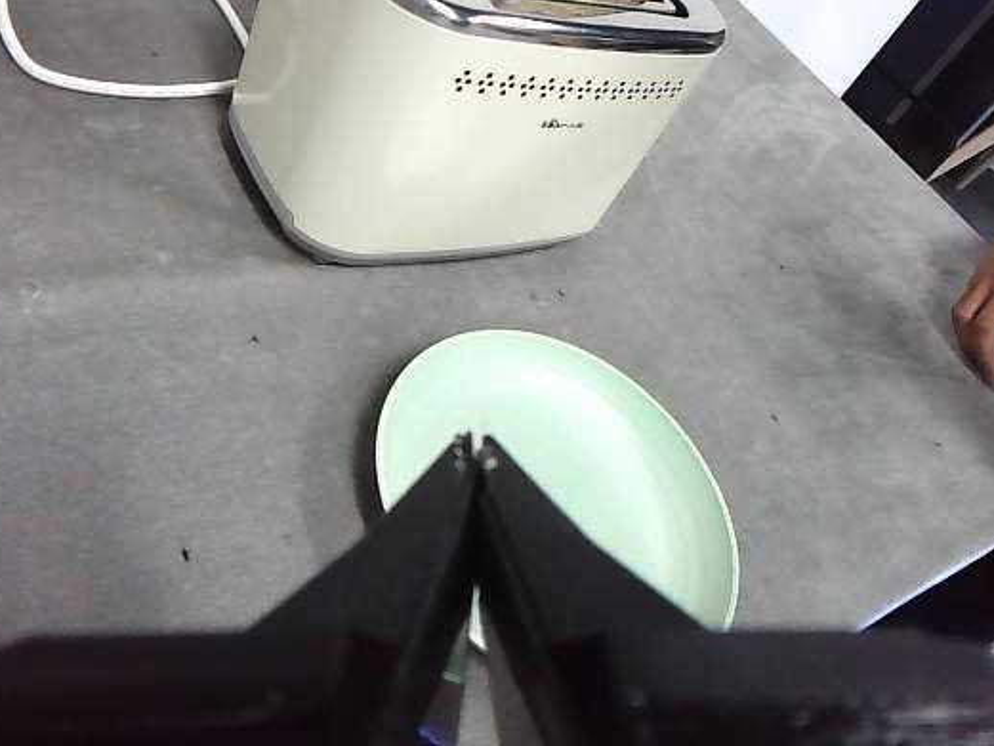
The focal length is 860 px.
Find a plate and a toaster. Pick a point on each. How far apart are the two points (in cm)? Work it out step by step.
Plate: at (605, 451), depth: about 48.3 cm
Toaster: at (428, 111), depth: about 42.2 cm
Gap in the image plane: about 20.2 cm
Depth gap = 48.3 - 42.2 = 6.1 cm
Distance = sqrt(gap in the image plane^2 + depth gap^2) = sqrt(20.2^2 + 6.1^2) = 21.1 cm
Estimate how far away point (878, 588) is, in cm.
51.7
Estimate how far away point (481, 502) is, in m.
0.11
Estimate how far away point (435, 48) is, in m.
0.40
